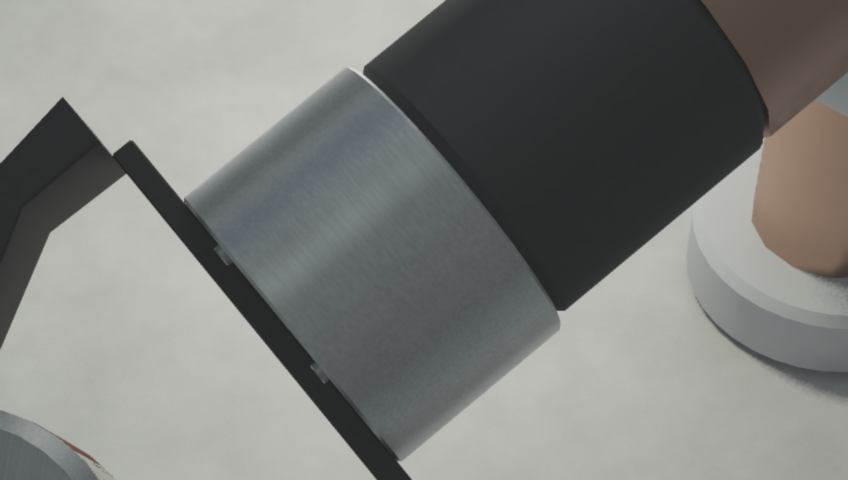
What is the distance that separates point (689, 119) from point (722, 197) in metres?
0.466

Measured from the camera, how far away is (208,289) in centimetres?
91.0

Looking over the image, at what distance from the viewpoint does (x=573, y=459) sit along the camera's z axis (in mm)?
847

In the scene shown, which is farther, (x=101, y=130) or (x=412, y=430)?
(x=101, y=130)

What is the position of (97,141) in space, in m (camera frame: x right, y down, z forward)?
(-0.074, -0.022, 0.469)

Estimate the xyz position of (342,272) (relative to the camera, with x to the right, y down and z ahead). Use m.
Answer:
(-0.017, 0.007, 0.430)

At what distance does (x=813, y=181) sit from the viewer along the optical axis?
839 millimetres

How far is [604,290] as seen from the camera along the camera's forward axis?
0.913 meters

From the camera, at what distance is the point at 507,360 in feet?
1.490

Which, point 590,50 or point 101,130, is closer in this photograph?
point 590,50

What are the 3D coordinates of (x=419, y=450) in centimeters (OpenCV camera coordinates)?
(-0.2, 8.6, 84.9)

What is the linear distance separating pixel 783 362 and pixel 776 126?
1.394 feet

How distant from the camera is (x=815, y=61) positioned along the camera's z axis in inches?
17.93

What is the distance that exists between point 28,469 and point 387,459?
0.077m

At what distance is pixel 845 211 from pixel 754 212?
0.054m

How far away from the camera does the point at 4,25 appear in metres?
1.034

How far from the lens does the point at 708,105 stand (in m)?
0.445

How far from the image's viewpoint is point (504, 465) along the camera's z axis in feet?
2.770

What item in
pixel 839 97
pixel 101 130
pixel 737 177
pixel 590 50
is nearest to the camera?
pixel 590 50

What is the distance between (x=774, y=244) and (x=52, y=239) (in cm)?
31.9

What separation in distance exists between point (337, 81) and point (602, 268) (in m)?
0.071

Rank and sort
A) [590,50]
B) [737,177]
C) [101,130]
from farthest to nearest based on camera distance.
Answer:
[101,130]
[737,177]
[590,50]

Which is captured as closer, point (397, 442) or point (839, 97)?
point (397, 442)
